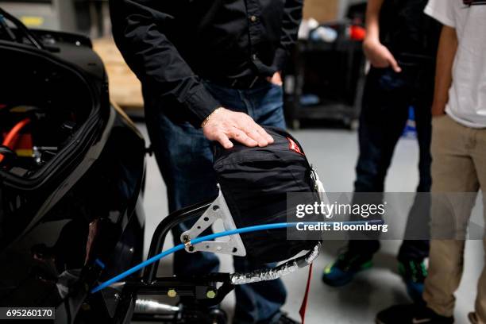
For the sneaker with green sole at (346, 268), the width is ten centimetres.
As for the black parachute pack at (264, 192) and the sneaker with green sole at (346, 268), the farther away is the sneaker with green sole.
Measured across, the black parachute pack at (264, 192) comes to twenty centimetres.
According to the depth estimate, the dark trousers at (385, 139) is two hundred four centimetres from the camera.
